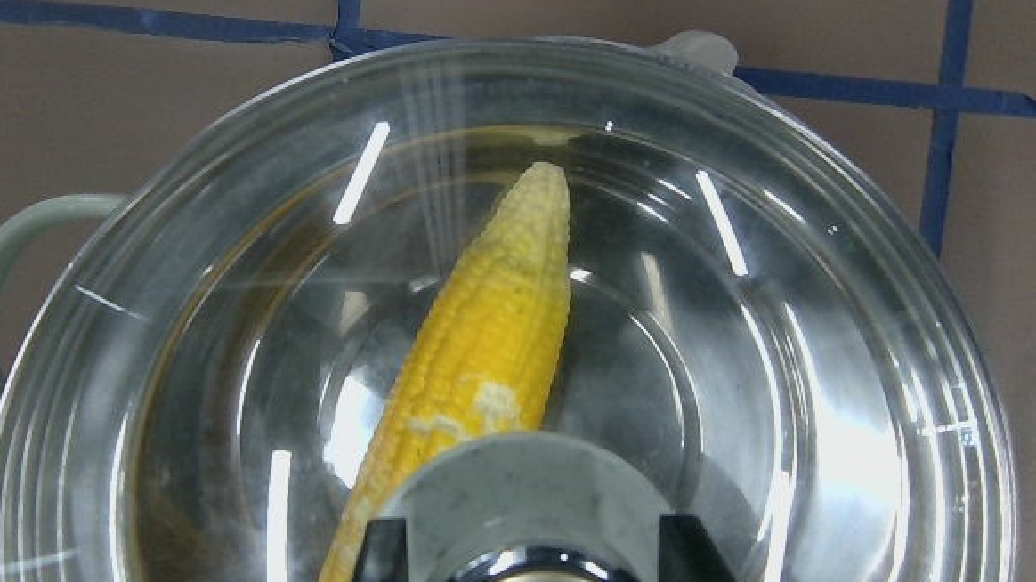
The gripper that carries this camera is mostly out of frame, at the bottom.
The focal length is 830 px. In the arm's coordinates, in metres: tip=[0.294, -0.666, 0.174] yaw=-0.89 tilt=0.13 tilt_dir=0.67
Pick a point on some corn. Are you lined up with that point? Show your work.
Corn: at (476, 378)
Where the gripper would land: (530, 561)
Offset right in the picture ≈ -0.010 m
Offset up in the picture ≈ 0.027 m
Picture right, in the arm's axes = (cos(yaw), sin(yaw)) = (cos(-0.89), sin(-0.89)) = (0.629, -0.777)
Picture up, in the arm's axes = (-sin(yaw), cos(yaw)) = (0.777, 0.629)
Move = offset right × picture right + offset up × picture up = -0.010 × (0.629, -0.777) + 0.027 × (0.777, 0.629) = (0.015, 0.025) m
Target = tip + move = (0.294, -0.666) + (0.015, 0.025) = (0.309, -0.641) m
Distance to move = √(0.015² + 0.025²) = 0.029 m
Lined up (within 0.02 m)? 0.029 ≥ 0.02, so no
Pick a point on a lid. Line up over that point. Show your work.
Lid: at (769, 351)
Where the gripper would land: (530, 561)
Offset right in the picture ≈ 0.087 m
Offset up in the picture ≈ 0.030 m
Picture right, in the arm's axes = (cos(yaw), sin(yaw)) = (cos(-0.89), sin(-0.89)) = (0.629, -0.777)
Picture up, in the arm's axes = (-sin(yaw), cos(yaw)) = (0.777, 0.629)
Move = offset right × picture right + offset up × picture up = 0.087 × (0.629, -0.777) + 0.030 × (0.777, 0.629) = (0.078, -0.049) m
Target = tip + move = (0.294, -0.666) + (0.078, -0.049) = (0.372, -0.715) m
Distance to move = √(0.078² + (-0.049)²) = 0.092 m
Lined up before the move (within 0.02 m)? 0.092 ≥ 0.02, so no
